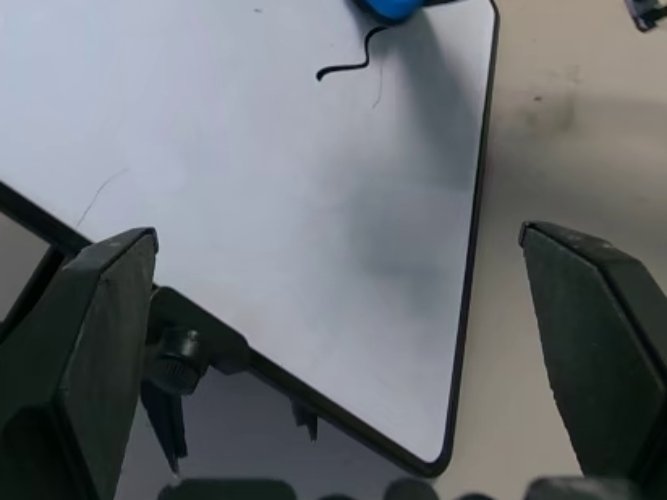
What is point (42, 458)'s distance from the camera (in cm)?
6.8

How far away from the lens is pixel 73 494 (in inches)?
2.92

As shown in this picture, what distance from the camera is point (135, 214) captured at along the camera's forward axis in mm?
130

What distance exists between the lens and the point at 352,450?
0.227 meters

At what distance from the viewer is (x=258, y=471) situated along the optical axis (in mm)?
222

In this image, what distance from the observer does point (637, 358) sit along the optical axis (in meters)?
0.087

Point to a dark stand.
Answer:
(178,358)

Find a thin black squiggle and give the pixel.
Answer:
(366,62)

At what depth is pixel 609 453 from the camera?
0.091 meters

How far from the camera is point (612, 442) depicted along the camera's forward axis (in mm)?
91
